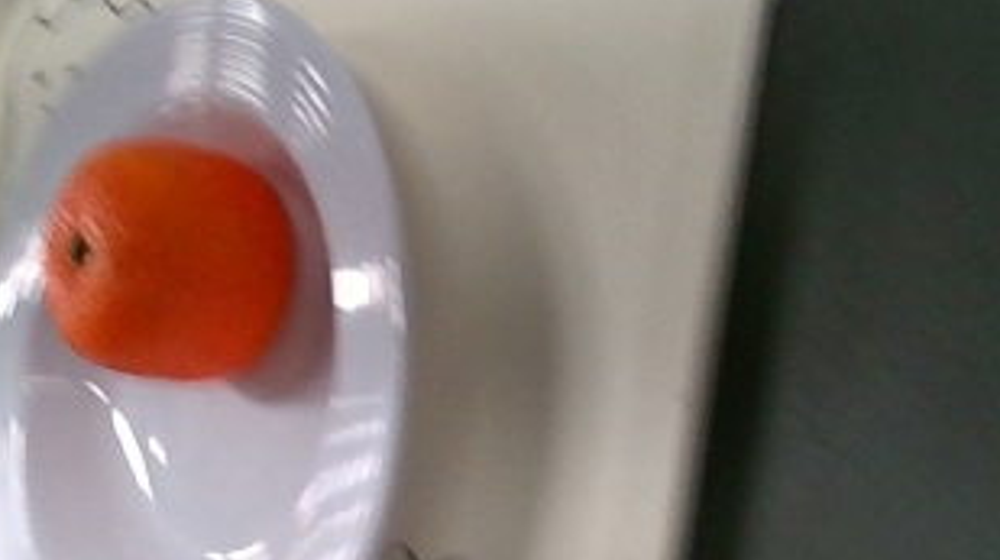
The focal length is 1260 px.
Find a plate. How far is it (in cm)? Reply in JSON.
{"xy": [179, 535], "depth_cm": 39.6}
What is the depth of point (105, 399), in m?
0.432
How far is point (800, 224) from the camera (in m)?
0.258
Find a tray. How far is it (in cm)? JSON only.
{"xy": [538, 1], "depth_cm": 31.4}
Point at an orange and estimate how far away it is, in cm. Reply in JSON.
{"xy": [173, 254], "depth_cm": 33.4}
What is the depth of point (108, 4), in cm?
45.9
